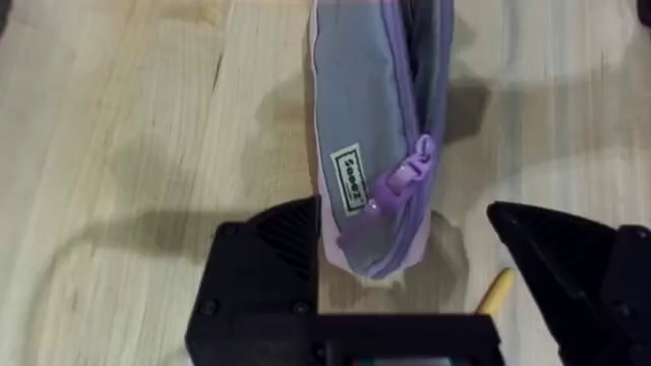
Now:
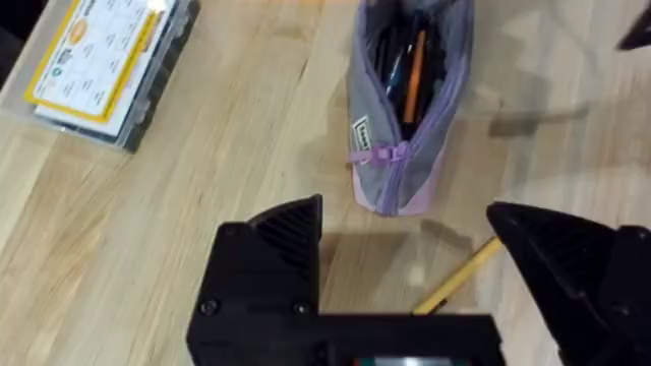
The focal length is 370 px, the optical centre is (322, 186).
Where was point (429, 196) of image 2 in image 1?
[429, 227]
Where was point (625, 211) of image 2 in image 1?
[621, 199]
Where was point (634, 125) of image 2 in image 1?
[611, 99]
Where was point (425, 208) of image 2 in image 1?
[425, 243]
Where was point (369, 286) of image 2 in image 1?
out of view
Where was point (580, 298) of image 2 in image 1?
on the gripper
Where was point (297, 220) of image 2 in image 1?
on the gripper
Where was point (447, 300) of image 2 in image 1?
hidden
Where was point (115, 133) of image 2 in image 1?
out of view
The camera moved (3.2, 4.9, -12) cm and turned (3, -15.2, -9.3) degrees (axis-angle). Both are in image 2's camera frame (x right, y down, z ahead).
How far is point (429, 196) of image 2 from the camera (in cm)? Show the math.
Same point in image 1: (429, 227)
Lens distortion: small
With the camera's turn undone = (429, 227) rotated by (-3, 15.2, 9.3) degrees = (537, 281)
Parallax in x = 537 − 429 = 108 px
Pixels from centre = 537 − 322 = 215 px
Depth = (focal length × move right − pixels from centre × move ahead) / parallax = (370 × 3.2 − 215 × (-12)) / 108 = (1184 − (-2580)) / 108 = 3764 / 108 = 34.9 cm
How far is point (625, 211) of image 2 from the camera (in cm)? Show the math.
Same point in image 1: (621, 199)
Lens distortion: small
With the camera's turn undone = (621, 199) rotated by (-3, 15.2, 9.3) degrees = (826, 300)
Parallax in x = 826 − 625 = 201 px
Pixels from centre = 826 − 322 = 504 px
Depth = (focal length × move right − pixels from centre × move ahead) / parallax = (370 × 3.2 − 504 × (-12)) / 201 = (1184 − (-6048)) / 201 = 7232 / 201 = 36.0 cm
